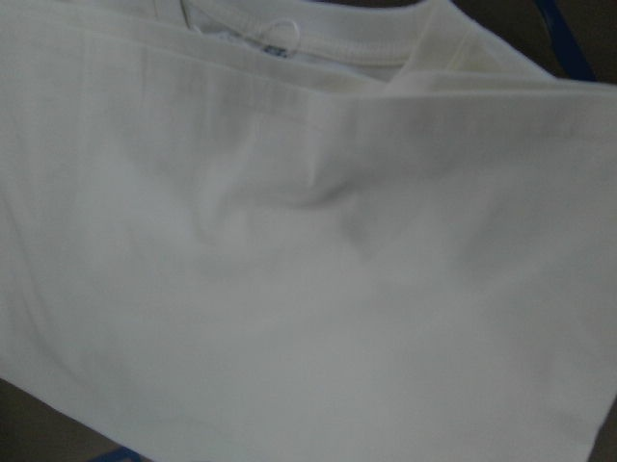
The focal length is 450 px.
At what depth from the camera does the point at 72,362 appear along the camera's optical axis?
0.371 meters

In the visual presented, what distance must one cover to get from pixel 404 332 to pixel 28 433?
0.353 meters

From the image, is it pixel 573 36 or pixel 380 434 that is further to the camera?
pixel 380 434

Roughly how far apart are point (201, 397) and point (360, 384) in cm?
12.3

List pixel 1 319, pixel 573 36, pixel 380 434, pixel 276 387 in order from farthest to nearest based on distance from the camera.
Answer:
pixel 1 319 > pixel 276 387 > pixel 380 434 > pixel 573 36

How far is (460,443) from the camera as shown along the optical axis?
256 millimetres

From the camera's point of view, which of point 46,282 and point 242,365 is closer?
point 242,365

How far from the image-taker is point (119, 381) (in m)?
0.354

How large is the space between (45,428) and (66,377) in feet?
0.181

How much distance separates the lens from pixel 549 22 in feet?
0.705

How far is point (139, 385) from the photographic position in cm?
34.5

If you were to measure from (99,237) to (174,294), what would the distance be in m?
0.069

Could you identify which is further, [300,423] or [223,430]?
[223,430]

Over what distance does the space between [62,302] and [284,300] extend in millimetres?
197

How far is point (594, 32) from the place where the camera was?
209 millimetres

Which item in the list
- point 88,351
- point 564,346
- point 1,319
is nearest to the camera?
point 564,346

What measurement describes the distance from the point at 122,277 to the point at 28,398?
168 mm

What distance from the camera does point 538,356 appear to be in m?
0.239

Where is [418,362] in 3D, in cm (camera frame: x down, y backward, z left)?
(7.8, -26.2, -6.4)

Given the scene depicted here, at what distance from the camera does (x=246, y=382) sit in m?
0.306

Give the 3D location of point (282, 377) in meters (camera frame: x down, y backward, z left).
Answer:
(0.098, -0.294, 0.018)

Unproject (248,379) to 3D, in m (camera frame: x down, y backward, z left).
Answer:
(0.103, -0.305, 0.042)

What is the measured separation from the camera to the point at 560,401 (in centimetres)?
23.7
